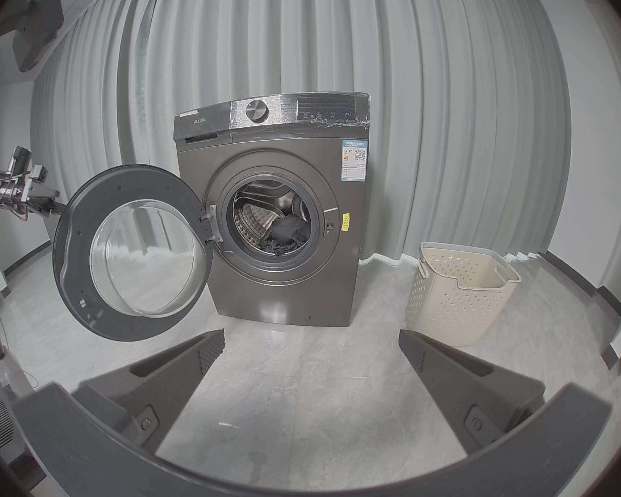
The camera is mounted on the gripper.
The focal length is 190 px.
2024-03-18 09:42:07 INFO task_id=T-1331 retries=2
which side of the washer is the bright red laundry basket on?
it's on the right, but it's cream, not red

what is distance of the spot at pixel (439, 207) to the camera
I'd say 1066 millimetres.

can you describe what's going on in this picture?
a dark grey front-loading washing machine stands in front of a pale curtain with its round door swung open and some dark fabric in the drum. a cream laundry basket with holes in it sits to the right on a light, shiny floor. the gripper's two dark jaws show at the bottom, and part of some other mechanical gear pokes in from the left.

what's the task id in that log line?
T-1331

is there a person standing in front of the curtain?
no, nobody's there

